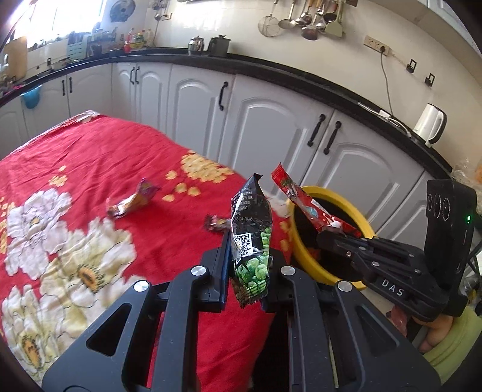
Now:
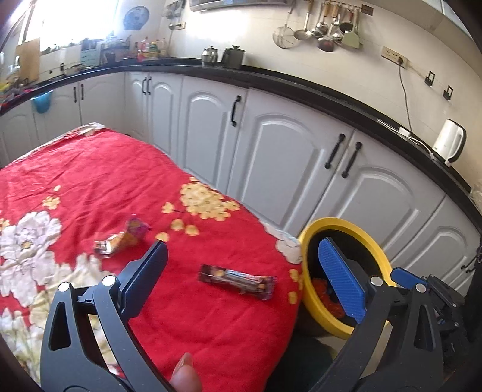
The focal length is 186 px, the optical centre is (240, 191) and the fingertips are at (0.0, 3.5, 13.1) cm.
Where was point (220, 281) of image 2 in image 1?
[222, 228]
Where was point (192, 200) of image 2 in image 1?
[193, 167]
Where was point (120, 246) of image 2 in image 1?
[131, 207]
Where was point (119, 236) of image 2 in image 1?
[131, 198]
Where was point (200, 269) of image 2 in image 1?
[204, 221]
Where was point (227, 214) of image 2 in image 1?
[224, 177]
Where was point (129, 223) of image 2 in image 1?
[141, 185]
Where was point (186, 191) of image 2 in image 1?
[186, 160]
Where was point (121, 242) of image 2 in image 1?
[133, 203]
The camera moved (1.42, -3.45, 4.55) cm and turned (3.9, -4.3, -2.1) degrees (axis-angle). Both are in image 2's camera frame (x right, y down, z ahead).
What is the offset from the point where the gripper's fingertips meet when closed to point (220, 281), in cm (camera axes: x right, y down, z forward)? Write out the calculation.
Match in image 1: (222, 228)
Lens distortion: too large to triangulate
Depth by eye ≈ 17.9 cm
Right of the camera ≈ -2.2 cm
Down from the camera ≈ 9.4 cm
From the fingertips = (right, down, depth) - fingertips = (-2.2, 9.4, 17.9) - (0.0, 3.5, 13.1) = (-2.2, 5.9, 4.8) cm
Would the fingertips close on that exact spot? no
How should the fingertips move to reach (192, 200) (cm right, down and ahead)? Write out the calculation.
Match in image 1: (193, 167)
Lens distortion: too large to triangulate
Depth by eye ≈ 26.6 cm
Right of the camera = (x - centre x) * depth / focal length = (192 - 240) * 26.6 / 186 = -6.9 cm
Down from the camera = (y - centre y) * depth / focal length = (200 - 191) * 26.6 / 186 = 1.3 cm
From the fingertips = (right, down, depth) - fingertips = (-6.9, 1.3, 26.6) - (0.0, 3.5, 13.1) = (-6.9, -2.2, 13.5) cm
Would the fingertips close on that exact spot? no
